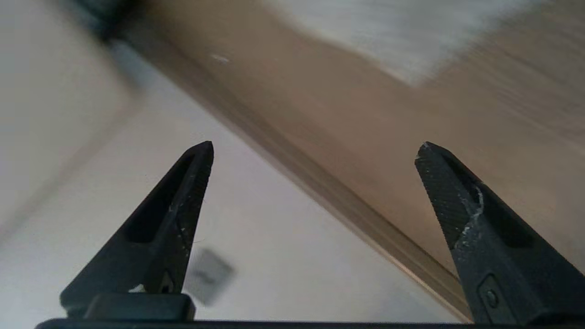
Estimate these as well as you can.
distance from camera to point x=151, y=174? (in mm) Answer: Roughly 638 mm from the viewpoint.
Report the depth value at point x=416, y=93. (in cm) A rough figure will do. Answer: It's about 31 cm away.
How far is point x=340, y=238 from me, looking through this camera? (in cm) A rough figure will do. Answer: Looks like 69 cm.
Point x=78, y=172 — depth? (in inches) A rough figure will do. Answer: I'd estimate 24 in.
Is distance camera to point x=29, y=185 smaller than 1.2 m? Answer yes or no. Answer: yes
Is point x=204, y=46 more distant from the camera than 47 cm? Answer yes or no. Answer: yes
